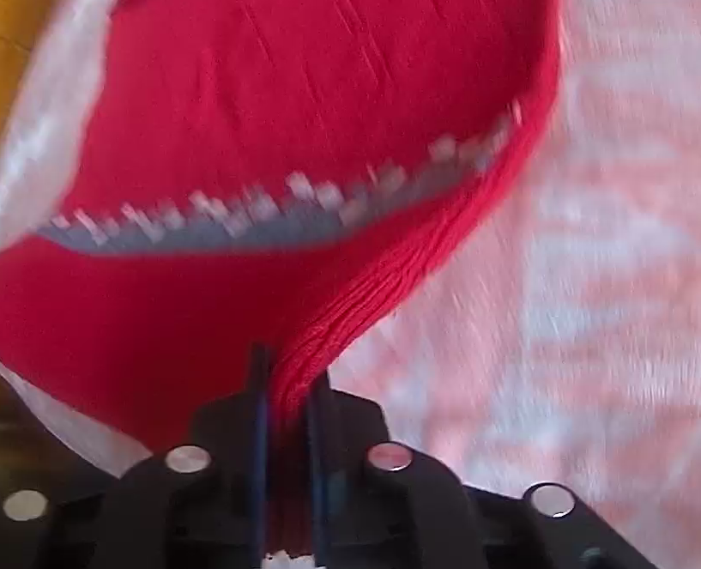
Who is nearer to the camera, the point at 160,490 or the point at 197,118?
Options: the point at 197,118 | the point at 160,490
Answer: the point at 160,490
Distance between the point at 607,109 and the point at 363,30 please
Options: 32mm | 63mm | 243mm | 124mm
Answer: 124mm
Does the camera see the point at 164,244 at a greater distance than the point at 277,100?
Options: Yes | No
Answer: Yes
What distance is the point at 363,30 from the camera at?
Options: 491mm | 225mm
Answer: 225mm
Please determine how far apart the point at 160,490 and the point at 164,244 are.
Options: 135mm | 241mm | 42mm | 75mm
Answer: 241mm
